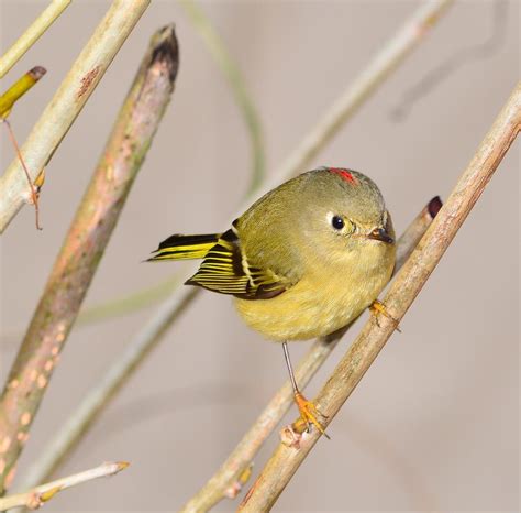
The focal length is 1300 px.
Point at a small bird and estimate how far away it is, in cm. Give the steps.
Position in the image: (298, 260)
Edge pixels: (188, 284), (390, 218)
Size in pixels = sqrt((390 - 188)^2 + (284 - 218)^2) = 213 px
Physical size: about 6.3 cm
Depth = focal length * physical size / size in pixels = 1300 * 6.3 / 213 = 38.5 cm
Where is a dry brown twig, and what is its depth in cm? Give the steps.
Position in the image: (286, 394)
Edge pixels: (198, 511), (440, 200)
Size in pixels = sqrt((440 - 198)^2 + (511 - 200)^2) = 394 px
Physical size: about 9.2 cm
Depth = focal length * physical size / size in pixels = 1300 * 9.2 / 394 = 30.4 cm
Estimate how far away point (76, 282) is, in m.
0.315
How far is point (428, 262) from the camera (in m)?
0.281
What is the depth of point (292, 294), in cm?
38.0
